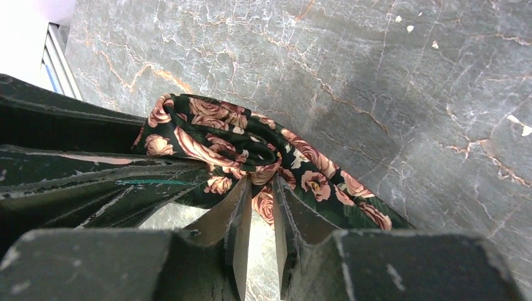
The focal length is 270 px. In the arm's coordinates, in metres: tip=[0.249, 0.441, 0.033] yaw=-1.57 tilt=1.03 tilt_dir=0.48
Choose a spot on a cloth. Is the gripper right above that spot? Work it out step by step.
Cloth: pixel (251, 143)
Where the gripper would land: (261, 181)
Offset right in the image ≈ -0.001 m
Offset up in the image ≈ 0.021 m
Image right, in the arm's axes = (cos(yaw), sin(yaw)) = (cos(-1.57), sin(-1.57)) = (0.001, -1.000)
Image up, in the arm's axes = (-sin(yaw), cos(yaw)) = (1.000, 0.001)
Move = offset right × image right + offset up × image up = -0.001 × (0.001, -1.000) + 0.021 × (1.000, 0.001) = (0.021, 0.001) m
Goal = tip + move = (0.249, 0.441) + (0.021, 0.001) = (0.270, 0.442) m
Length of the move = √(0.021² + 0.001²) = 0.021 m
Lined up (within 0.02 m)? 0.021 ≥ 0.02, so no
